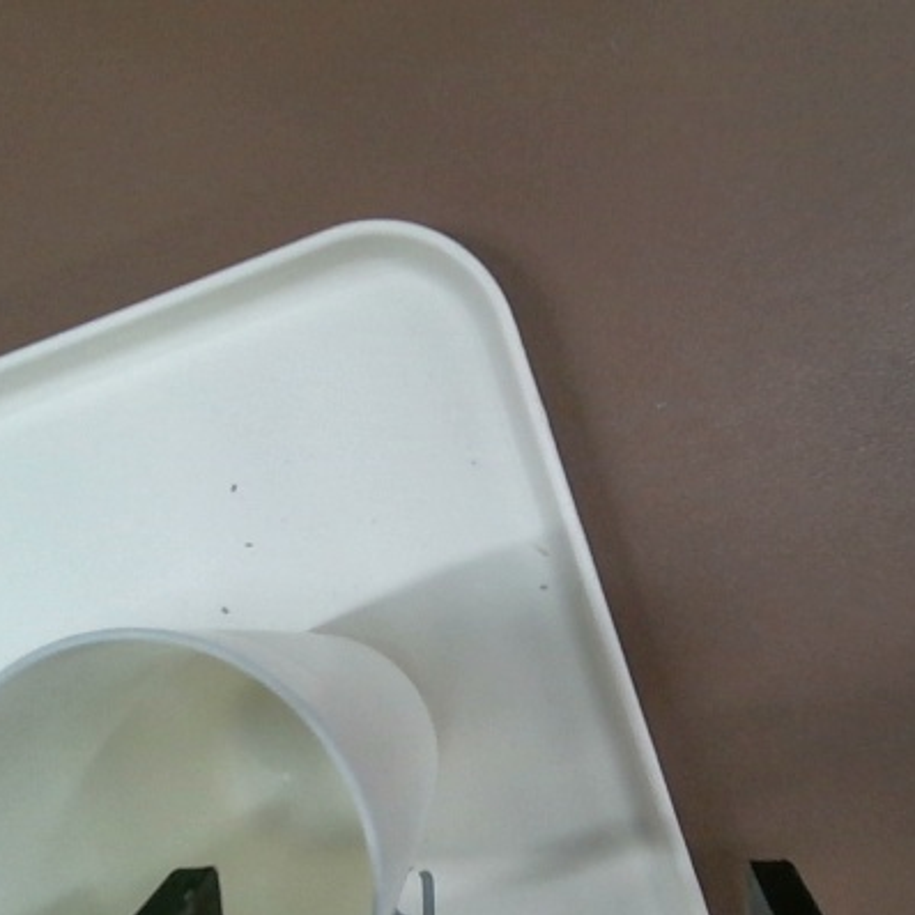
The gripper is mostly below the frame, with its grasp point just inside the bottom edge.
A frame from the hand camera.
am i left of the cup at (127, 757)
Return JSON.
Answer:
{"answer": false}
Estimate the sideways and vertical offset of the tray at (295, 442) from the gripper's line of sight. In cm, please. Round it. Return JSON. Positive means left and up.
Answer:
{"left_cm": 5, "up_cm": 8}
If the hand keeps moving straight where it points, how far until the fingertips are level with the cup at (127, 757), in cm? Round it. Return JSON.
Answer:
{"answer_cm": 3}
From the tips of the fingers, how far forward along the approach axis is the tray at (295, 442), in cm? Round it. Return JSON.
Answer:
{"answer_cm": 6}
